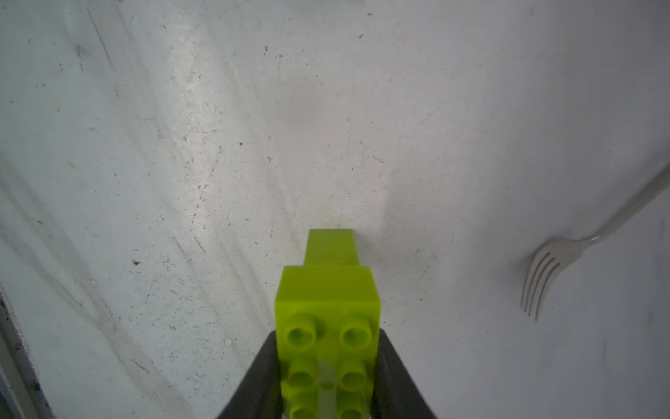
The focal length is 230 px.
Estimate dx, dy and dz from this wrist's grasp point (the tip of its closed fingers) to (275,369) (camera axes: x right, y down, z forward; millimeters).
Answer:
(-17, -3, -21)

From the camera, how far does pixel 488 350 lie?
0.205 metres

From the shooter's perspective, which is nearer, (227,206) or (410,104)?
(410,104)

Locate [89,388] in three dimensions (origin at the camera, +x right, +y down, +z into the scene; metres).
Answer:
(-0.227, 0.160, 0.224)

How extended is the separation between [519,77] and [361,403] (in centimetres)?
17.7

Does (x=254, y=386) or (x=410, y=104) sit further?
(x=410, y=104)

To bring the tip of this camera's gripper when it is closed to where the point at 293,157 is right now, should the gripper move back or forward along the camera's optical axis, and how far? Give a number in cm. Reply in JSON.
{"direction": "forward", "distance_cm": 5.8}

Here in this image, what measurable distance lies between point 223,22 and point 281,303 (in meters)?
0.143

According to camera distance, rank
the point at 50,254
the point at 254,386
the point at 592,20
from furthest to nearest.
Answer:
1. the point at 50,254
2. the point at 592,20
3. the point at 254,386

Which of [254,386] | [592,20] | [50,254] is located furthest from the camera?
[50,254]

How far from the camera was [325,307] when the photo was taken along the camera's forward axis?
0.075 m

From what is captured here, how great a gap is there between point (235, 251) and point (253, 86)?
0.107m

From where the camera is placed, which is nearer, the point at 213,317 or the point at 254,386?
the point at 254,386

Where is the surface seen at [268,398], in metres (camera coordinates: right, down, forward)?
(-0.016, 0.051, 0.067)

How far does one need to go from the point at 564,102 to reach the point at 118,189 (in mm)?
292

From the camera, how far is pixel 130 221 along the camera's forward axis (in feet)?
0.555

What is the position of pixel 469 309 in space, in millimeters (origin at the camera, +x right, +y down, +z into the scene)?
(118, 76, 191)

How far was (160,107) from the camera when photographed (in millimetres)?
144

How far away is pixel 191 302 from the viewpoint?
0.628 ft

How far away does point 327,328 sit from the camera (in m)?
0.077

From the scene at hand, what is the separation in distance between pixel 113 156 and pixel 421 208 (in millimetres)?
209

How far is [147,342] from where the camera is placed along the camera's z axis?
0.206 metres

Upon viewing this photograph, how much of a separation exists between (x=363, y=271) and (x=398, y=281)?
0.109 m

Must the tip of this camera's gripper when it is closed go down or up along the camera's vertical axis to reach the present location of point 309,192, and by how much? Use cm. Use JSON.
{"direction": "up", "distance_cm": 6.1}

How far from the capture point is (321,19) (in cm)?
12.9

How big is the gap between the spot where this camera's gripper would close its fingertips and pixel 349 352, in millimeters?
19

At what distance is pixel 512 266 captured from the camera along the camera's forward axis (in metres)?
0.178
